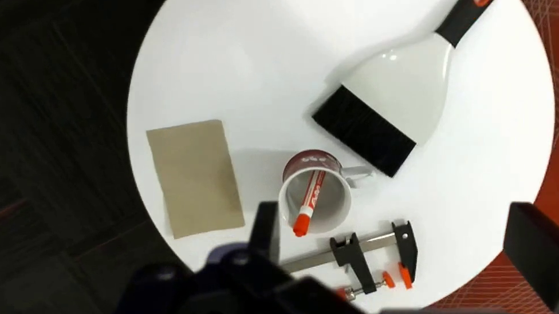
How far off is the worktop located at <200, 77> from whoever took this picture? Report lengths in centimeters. Depth: 57.4 cm.
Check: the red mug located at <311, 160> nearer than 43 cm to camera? no
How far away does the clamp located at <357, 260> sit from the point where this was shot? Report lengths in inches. Approximately 24.6 in.
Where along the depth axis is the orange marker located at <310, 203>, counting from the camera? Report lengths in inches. The depth is 20.9 in.
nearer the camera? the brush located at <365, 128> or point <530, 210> Point <530, 210> is closer.
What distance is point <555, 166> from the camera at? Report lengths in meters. 0.845 m.
